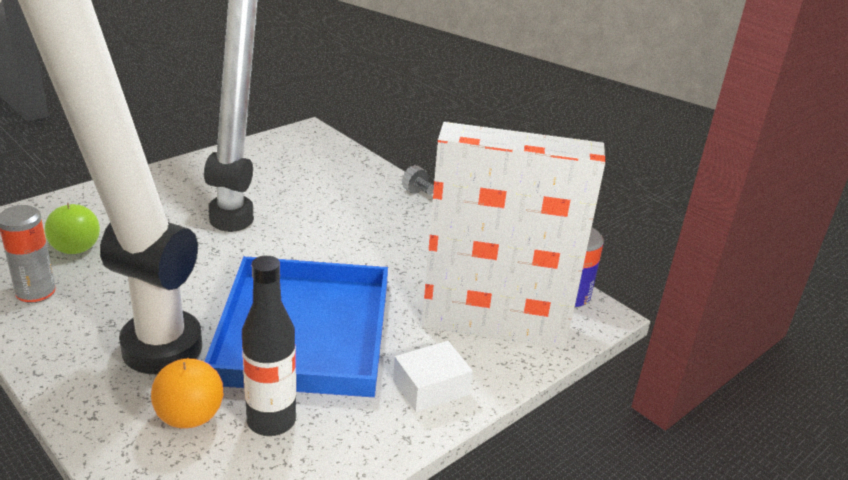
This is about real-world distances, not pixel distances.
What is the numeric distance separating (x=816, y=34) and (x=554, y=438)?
111.6 cm

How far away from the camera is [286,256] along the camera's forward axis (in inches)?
52.05

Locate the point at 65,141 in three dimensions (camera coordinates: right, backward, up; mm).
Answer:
(-1393, -3270, 383)

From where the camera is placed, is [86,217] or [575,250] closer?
[575,250]

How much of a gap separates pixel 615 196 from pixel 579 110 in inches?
31.07

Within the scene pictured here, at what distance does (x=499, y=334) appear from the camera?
1184 mm

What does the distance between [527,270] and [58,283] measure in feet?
2.222

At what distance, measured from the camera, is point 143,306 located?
41.04 inches

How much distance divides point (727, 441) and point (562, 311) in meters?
1.254

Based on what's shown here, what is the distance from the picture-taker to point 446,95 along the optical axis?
3.913 metres

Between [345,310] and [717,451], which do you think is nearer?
[345,310]

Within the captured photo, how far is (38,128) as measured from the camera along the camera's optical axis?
3.345m

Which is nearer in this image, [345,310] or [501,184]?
[501,184]

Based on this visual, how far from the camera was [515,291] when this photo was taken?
1141 millimetres

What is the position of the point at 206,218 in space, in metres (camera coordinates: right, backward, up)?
(-0.361, -1.398, 0.036)

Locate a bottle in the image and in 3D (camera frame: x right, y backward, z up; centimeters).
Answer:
[269, 354], at (-17.2, -93.6, -12.7)

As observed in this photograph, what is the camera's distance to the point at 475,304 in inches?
45.77

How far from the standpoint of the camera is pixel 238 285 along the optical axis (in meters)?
1.210
